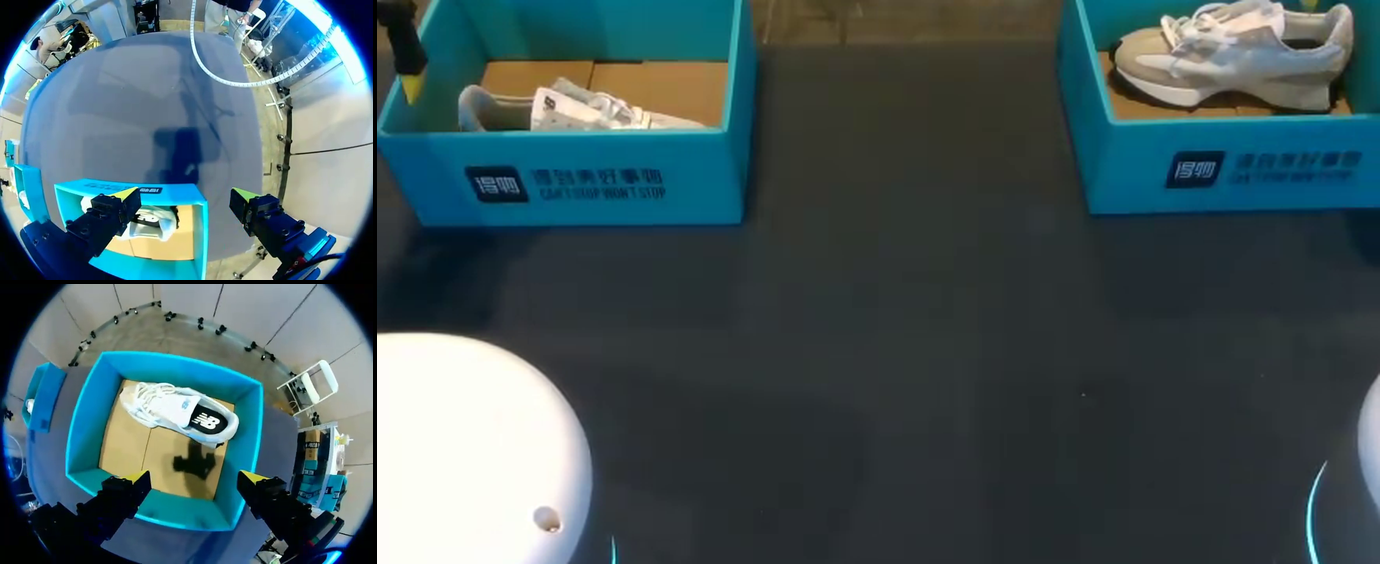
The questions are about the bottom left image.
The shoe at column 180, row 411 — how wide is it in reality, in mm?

82 millimetres

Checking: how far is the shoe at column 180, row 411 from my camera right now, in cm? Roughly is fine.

21 centimetres

